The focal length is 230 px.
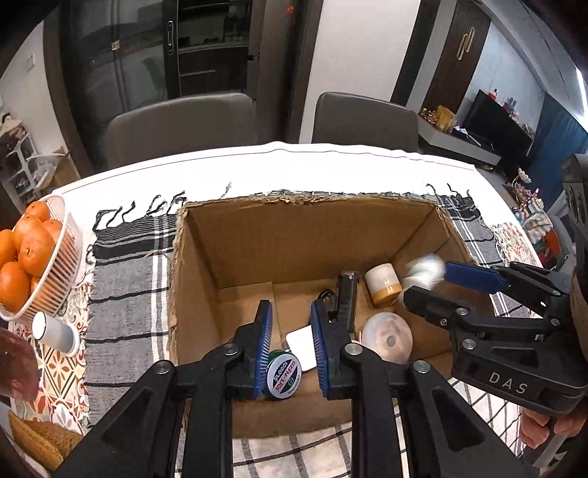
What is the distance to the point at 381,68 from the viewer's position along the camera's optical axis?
3.161ft

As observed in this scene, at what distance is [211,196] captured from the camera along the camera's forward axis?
14.23 inches

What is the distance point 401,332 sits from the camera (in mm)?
221

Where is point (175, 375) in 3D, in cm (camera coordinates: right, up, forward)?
(-4.2, -4.5, 6.5)

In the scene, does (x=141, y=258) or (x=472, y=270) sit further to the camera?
(x=141, y=258)

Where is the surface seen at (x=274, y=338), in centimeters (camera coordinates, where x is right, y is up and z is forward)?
(-1.8, -9.7, 23.5)

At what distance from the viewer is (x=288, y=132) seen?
131.4cm

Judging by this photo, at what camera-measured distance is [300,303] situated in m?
0.268

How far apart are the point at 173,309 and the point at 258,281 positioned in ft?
0.523

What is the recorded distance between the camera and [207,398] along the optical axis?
54mm

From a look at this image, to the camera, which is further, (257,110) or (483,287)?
(257,110)

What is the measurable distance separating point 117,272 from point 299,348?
276 millimetres

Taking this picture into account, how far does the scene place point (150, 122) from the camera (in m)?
0.374

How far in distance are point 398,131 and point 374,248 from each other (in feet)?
1.784

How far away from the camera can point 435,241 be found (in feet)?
0.646

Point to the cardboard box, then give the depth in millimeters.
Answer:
(312, 202), 166 millimeters

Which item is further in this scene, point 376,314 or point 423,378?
point 376,314

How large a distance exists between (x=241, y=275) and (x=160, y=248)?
14.9cm
